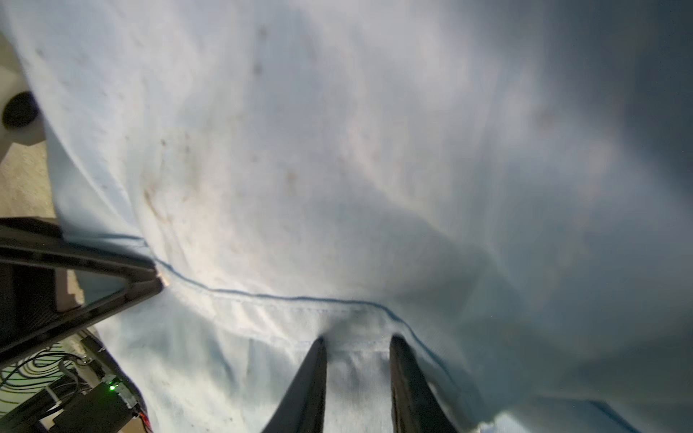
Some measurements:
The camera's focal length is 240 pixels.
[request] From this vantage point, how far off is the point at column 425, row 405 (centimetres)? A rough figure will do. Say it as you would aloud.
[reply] six centimetres
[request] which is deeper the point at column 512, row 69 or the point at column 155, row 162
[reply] the point at column 155, row 162
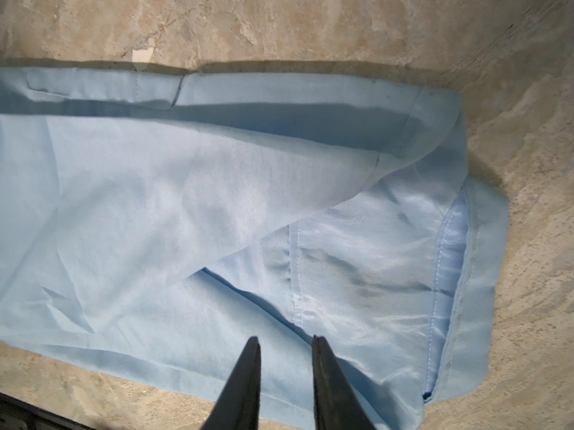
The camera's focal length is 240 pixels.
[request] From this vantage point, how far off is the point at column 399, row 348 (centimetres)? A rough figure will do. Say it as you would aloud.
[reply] eighteen centimetres
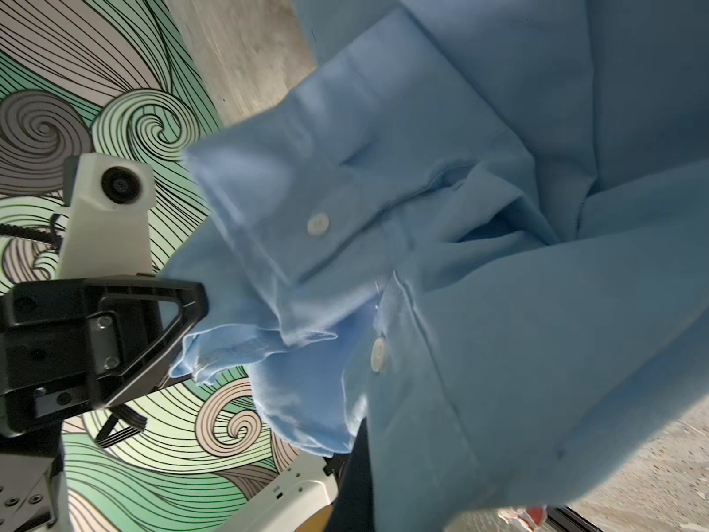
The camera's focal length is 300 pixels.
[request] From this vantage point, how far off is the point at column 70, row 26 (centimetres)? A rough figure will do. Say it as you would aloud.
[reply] forty-nine centimetres
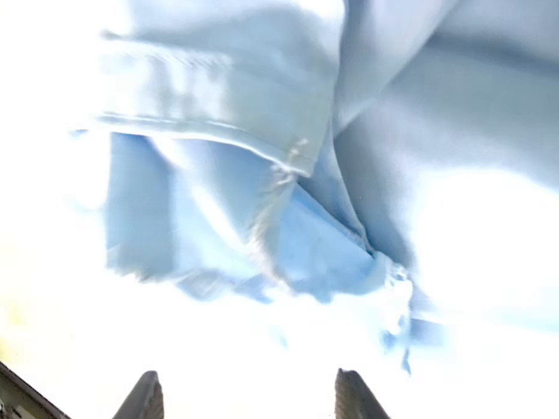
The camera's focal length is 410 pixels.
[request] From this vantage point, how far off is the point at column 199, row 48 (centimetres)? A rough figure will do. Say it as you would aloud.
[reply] twelve centimetres
